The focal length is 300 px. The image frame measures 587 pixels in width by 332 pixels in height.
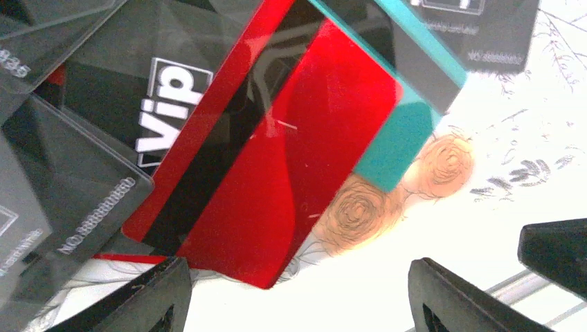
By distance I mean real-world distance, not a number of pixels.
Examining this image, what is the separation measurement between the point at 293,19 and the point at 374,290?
0.351 ft

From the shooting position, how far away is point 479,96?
0.116m

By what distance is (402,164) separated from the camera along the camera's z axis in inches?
4.40

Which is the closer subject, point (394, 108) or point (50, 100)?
point (50, 100)

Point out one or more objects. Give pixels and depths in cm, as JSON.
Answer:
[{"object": "glossy red card", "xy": [291, 159], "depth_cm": 9.6}, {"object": "teal card", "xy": [394, 138], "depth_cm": 10.8}]

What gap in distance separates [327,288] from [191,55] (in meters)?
0.094

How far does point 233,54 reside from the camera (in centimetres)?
8.3

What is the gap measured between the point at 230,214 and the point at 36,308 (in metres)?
0.060

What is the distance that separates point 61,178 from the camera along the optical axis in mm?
78

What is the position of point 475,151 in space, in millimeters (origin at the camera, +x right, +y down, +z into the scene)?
(74, -6, 122)

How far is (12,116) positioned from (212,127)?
46 mm

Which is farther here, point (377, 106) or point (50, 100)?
point (377, 106)

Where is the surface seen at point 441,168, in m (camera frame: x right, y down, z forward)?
(0.058, 0.001, 0.119)

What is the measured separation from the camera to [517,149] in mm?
129

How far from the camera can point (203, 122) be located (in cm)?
8.5

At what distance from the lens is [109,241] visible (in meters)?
0.086

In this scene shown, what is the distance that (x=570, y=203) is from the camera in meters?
0.150

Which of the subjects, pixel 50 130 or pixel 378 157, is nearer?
pixel 50 130
